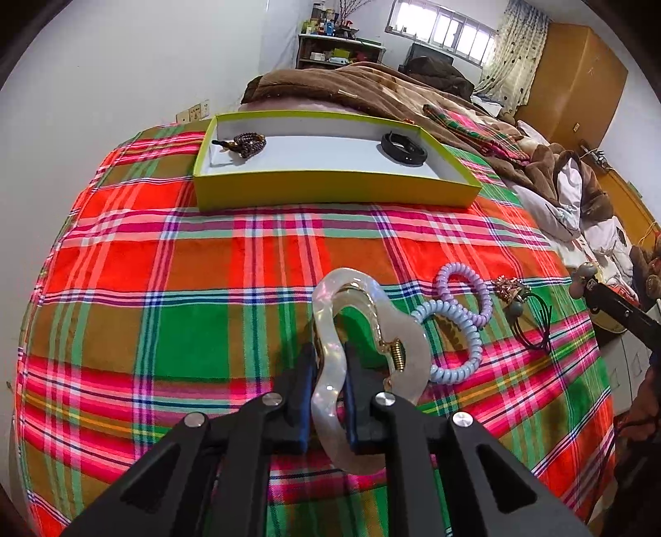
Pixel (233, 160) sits 22.3 cm from the camera.
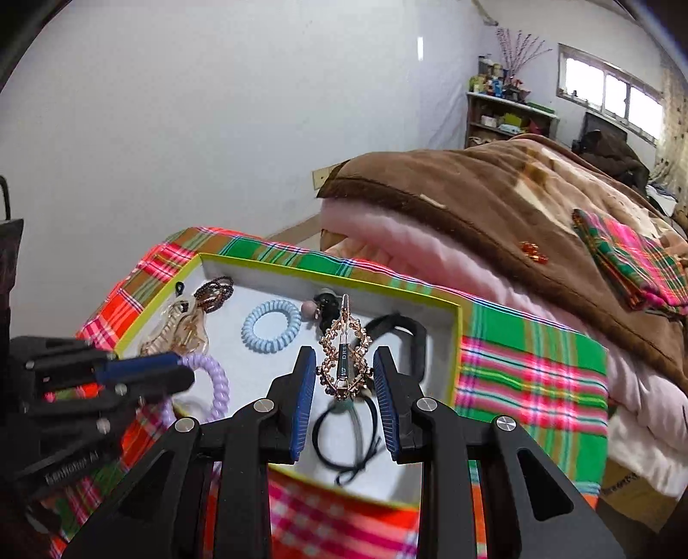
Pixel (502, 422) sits 6.4 cm from the camera.
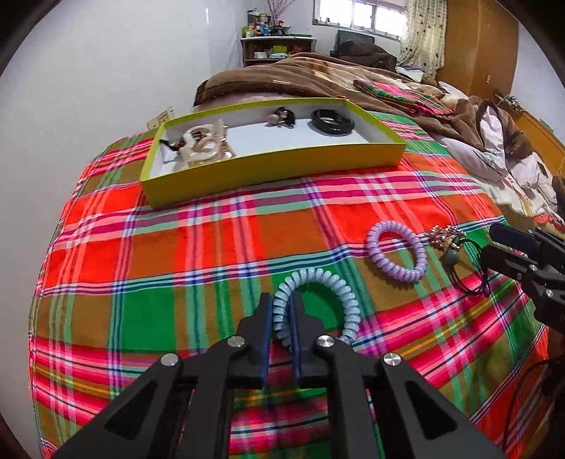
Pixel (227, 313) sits 12.3 cm from the camera.
